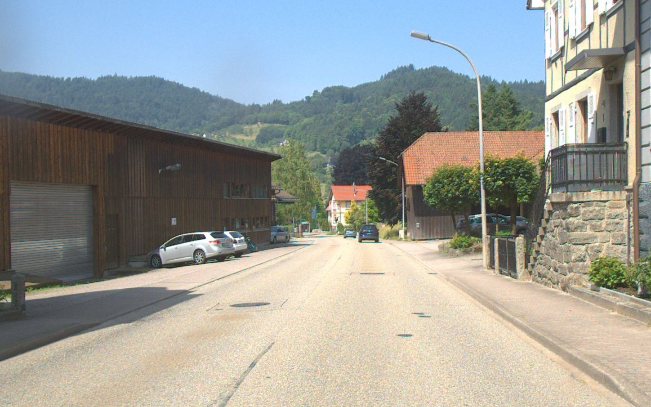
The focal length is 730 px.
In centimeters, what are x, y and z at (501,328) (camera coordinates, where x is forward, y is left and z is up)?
(1103, -272, -183)

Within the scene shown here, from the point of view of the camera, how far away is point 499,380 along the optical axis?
7272 mm

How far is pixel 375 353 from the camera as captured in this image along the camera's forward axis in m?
8.78

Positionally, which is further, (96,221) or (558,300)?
(96,221)

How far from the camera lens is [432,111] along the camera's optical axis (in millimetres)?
76732

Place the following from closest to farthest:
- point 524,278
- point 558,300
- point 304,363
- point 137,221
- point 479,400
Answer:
point 479,400, point 304,363, point 558,300, point 524,278, point 137,221

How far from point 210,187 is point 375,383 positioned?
4244cm

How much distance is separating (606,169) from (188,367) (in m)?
9.80

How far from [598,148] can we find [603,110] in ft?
6.46

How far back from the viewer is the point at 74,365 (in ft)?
29.2

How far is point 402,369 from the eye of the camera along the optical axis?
7.83m

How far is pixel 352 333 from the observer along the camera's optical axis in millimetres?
10455

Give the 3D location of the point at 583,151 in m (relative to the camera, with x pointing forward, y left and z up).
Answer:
(14.46, -5.21, 1.01)

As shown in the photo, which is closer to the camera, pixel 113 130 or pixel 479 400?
pixel 479 400

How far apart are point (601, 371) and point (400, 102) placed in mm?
70988

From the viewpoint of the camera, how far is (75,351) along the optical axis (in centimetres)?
1017

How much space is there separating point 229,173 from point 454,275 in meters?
32.3

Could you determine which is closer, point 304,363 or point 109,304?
point 304,363

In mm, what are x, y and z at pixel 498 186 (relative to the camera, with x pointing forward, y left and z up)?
(23324, -5622, 532)

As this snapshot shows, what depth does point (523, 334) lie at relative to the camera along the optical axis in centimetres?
1029

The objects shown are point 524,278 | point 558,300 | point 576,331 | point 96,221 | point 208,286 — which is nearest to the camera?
point 576,331

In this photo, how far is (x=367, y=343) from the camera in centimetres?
955

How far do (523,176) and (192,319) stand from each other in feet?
46.9
